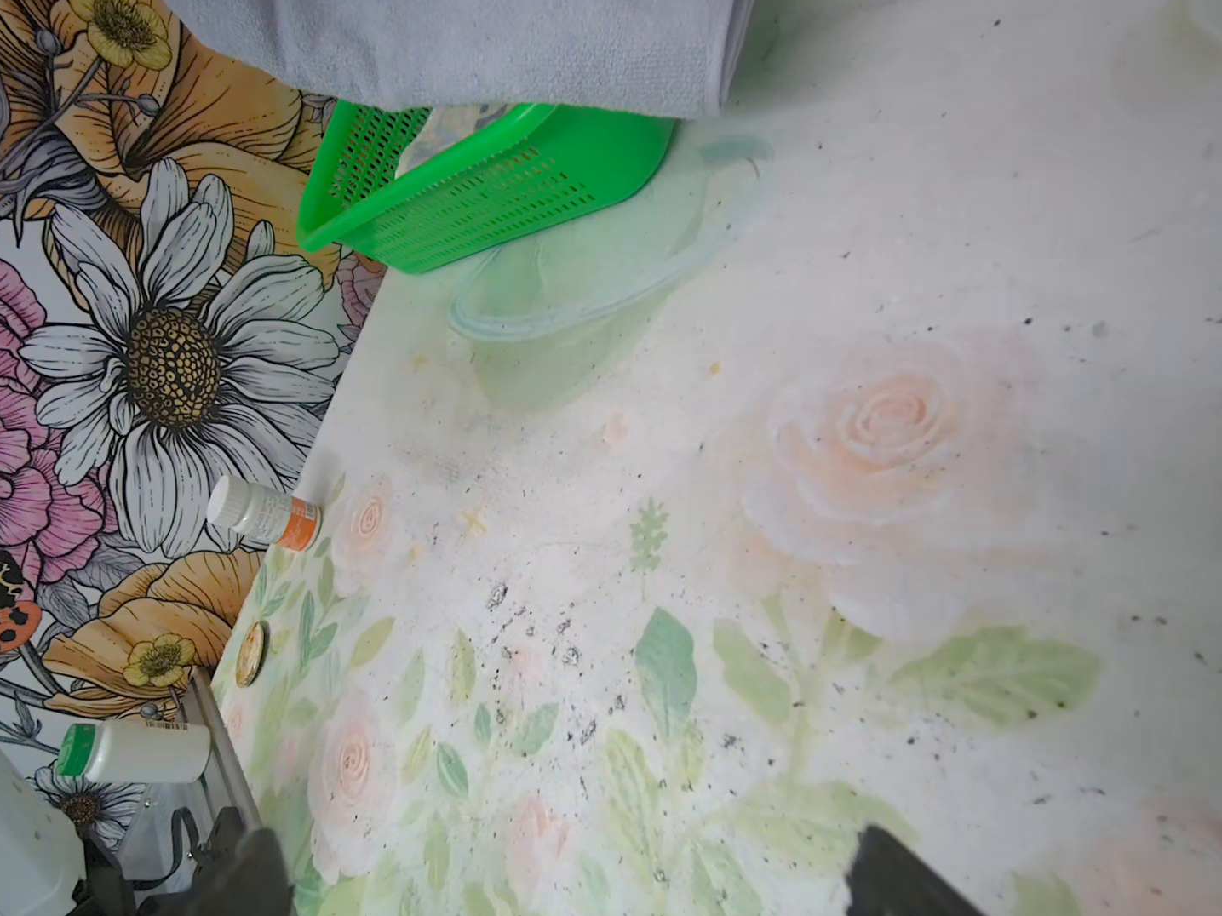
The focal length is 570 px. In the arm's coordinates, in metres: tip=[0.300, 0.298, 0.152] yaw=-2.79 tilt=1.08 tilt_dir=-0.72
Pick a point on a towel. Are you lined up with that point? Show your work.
Towel: pixel (619, 51)
Spot straight below the gripper: (839, 830)
Gap right in the image ≈ -0.009 m
Gap up in the image ≈ 0.293 m
Image right, in the arm's axes = (cos(yaw), sin(yaw)) = (cos(-2.79), sin(-2.79)) = (-0.939, -0.344)
Image up, in the arm's axes = (-sin(yaw), cos(yaw)) = (0.344, -0.939)
Move = gap right × image right + gap up × image up = -0.009 × (-0.939, -0.344) + 0.293 × (0.344, -0.939) = (0.109, -0.272) m
New position = tip + move = (0.300, 0.298) + (0.109, -0.272) = (0.409, 0.026) m
Length of the move = √(0.109² + (-0.272)²) = 0.293 m
Lined up (within 0.02 m)? 0.293 ≥ 0.02, so no
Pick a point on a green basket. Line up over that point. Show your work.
Green basket: pixel (551, 165)
Spot straight below the gripper: (839, 830)
Gap right in the image ≈ -0.080 m
Gap up in the image ≈ 0.325 m
Image right, in the arm's axes = (cos(yaw), sin(yaw)) = (cos(-2.79), sin(-2.79)) = (-0.939, -0.344)
Image up, in the arm's axes = (-sin(yaw), cos(yaw)) = (0.344, -0.939)
Move = gap right × image right + gap up × image up = -0.080 × (-0.939, -0.344) + 0.325 × (0.344, -0.939) = (0.187, -0.278) m
New position = tip + move = (0.300, 0.298) + (0.187, -0.278) = (0.487, 0.020) m
Length of the move = √(0.187² + (-0.278)²) = 0.335 m
Lined up before the move (within 0.02 m)? 0.335 ≥ 0.02, so no
